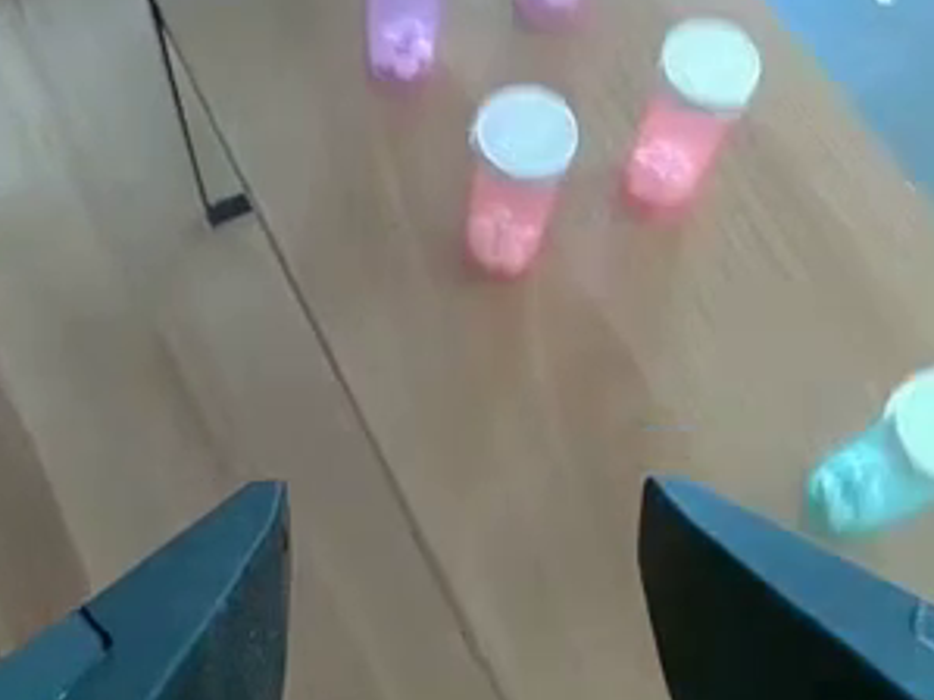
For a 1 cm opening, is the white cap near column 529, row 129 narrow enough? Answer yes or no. no
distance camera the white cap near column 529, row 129 26.3 cm
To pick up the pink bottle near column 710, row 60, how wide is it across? 2.3 cm
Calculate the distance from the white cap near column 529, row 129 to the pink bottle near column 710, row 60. 5.5 cm
